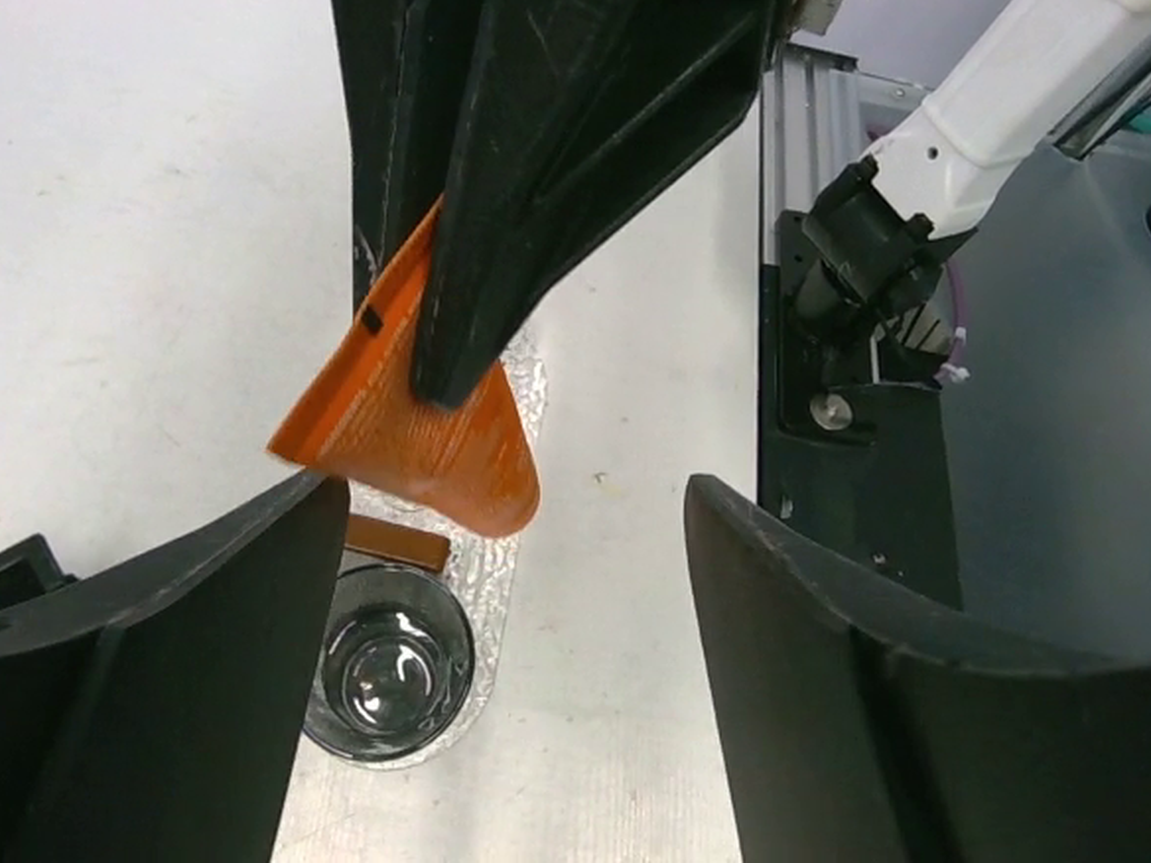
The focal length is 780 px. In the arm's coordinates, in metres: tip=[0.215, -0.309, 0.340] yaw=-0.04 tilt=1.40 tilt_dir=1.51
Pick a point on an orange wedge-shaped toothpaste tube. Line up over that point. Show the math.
Orange wedge-shaped toothpaste tube: at (359, 428)
Where the gripper would land: (474, 678)
Gap right in the picture: about -0.025 m
Gap up in the picture: about -0.004 m
Picture right, in the arm's axes = (cos(yaw), sin(yaw)) = (cos(-0.04), sin(-0.04)) = (0.999, -0.040)
Picture up, in the arm's axes = (-sin(yaw), cos(yaw)) = (0.040, 0.999)
Move = gap right * picture right + gap up * picture up = -0.025 * (0.999, -0.040) + (-0.004) * (0.040, 0.999) = (-0.025, -0.003) m
New position = tip + move = (0.215, -0.309) + (-0.025, -0.003) = (0.190, -0.312) m
Distance to move = sqrt((-0.025)^2 + (-0.003)^2) = 0.025 m
Lined up already (within 0.02 m)? 0.025 >= 0.02, so no
